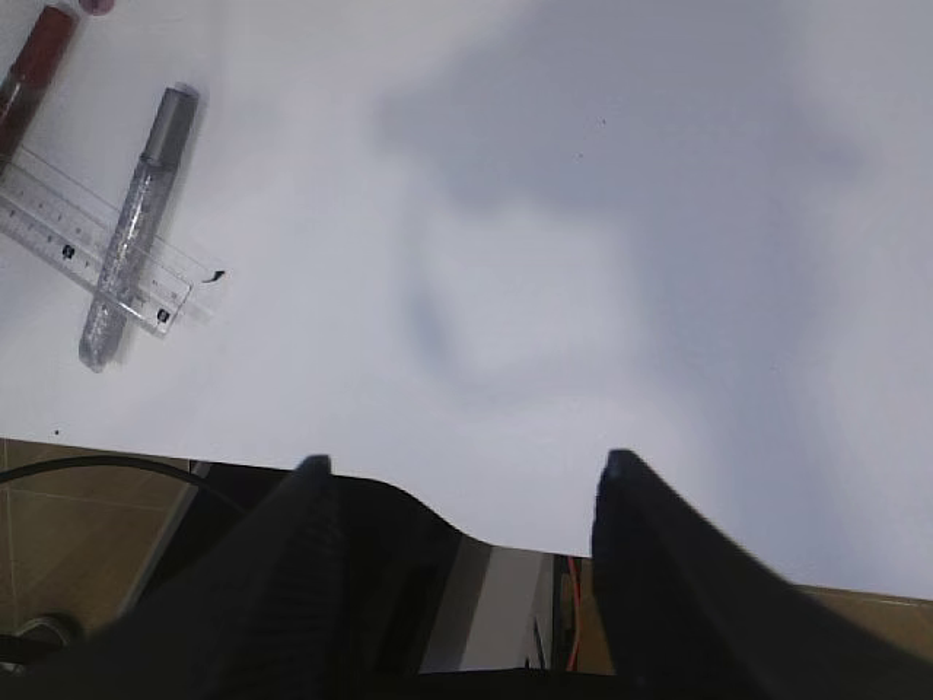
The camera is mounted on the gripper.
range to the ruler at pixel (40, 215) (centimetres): 32
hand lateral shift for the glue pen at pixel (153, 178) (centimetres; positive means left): 13
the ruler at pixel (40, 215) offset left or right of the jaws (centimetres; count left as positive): 18
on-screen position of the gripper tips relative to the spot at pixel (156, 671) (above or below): above
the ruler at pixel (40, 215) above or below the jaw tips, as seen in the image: above
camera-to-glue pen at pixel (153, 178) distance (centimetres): 30
